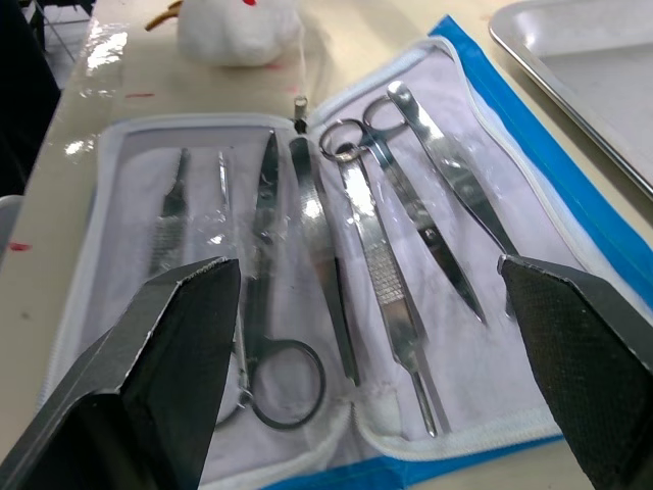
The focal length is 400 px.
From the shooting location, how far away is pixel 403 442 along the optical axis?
0.353ft

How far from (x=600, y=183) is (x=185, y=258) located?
0.171 m

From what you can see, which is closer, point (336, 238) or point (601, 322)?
point (601, 322)

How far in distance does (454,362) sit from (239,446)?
2.55 inches

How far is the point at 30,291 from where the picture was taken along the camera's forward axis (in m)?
0.140

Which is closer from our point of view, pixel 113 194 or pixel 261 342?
pixel 261 342

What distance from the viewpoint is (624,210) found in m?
0.158

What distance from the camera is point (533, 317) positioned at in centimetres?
9.2

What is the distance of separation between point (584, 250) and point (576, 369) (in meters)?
0.089

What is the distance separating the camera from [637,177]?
6.61 inches

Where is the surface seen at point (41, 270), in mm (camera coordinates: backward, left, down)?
(-145, 104, 10)

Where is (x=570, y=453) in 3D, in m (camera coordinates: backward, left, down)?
(-0.104, -0.064, 0.055)

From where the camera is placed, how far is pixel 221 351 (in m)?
0.089

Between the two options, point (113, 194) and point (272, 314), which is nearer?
point (272, 314)

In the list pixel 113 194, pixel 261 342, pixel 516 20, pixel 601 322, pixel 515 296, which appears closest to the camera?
pixel 601 322

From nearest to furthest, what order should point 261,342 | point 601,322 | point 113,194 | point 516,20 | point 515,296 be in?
point 601,322, point 515,296, point 261,342, point 113,194, point 516,20

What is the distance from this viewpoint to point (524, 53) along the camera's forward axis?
23.1cm

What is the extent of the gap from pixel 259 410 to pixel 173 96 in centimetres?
17.7

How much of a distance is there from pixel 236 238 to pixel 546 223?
0.117 metres

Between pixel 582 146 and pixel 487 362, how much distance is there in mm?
126

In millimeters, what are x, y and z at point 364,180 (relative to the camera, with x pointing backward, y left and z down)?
(-166, -16, -25)

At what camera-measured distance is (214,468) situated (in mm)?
105

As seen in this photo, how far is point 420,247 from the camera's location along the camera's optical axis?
0.468 ft
